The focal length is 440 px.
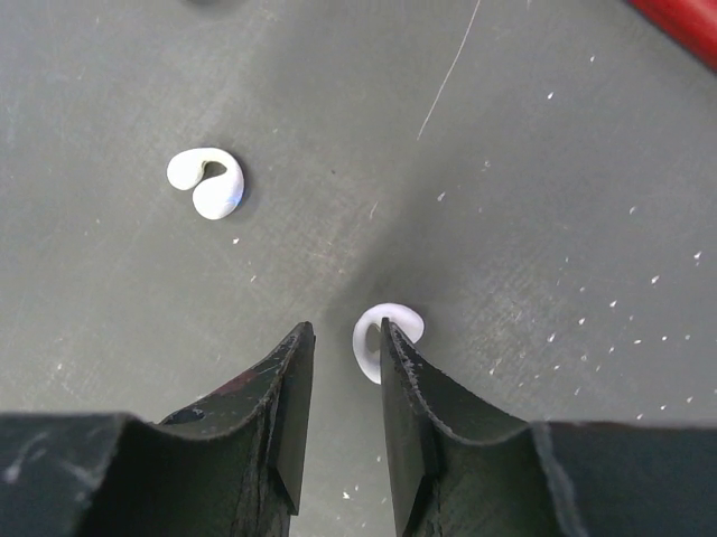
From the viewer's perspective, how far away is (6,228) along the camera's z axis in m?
0.182

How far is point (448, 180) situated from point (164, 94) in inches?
4.34

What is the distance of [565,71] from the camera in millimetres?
143

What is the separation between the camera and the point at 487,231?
0.154m

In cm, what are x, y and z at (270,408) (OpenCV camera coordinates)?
(-1.6, 2.5, 8.0)

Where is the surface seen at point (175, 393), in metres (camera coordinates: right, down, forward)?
(-0.076, 0.051, 0.182)

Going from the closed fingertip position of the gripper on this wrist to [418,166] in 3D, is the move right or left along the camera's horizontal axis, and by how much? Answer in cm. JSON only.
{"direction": "right", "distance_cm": 2.5}

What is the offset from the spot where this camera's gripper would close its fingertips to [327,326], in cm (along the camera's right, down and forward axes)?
(-0.8, 0.0, 1.9)

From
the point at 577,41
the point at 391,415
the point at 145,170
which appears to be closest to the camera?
the point at 391,415

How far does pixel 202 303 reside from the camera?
174mm

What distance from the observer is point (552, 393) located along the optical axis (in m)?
0.159

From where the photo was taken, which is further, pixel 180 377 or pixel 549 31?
pixel 180 377

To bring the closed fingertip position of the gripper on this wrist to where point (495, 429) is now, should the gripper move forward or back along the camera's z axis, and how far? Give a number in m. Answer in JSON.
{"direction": "back", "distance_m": 0.082}

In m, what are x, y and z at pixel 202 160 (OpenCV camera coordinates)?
(-0.056, -0.040, 0.158)

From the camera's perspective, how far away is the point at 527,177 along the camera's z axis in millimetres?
149

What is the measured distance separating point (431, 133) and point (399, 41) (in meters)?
0.033

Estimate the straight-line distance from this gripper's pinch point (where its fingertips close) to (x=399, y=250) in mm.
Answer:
35

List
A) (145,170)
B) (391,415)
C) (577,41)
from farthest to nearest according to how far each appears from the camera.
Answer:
1. (145,170)
2. (577,41)
3. (391,415)

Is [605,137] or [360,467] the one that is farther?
[360,467]

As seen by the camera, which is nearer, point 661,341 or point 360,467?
point 661,341

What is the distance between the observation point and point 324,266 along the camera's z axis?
6.47 inches

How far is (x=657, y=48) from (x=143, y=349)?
0.706 feet

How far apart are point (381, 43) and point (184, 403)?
159 millimetres

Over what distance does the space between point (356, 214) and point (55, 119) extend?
12.6 centimetres

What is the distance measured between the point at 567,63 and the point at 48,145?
0.195m

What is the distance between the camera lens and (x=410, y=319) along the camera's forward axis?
16.1 centimetres

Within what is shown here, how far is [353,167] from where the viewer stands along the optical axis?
0.157m
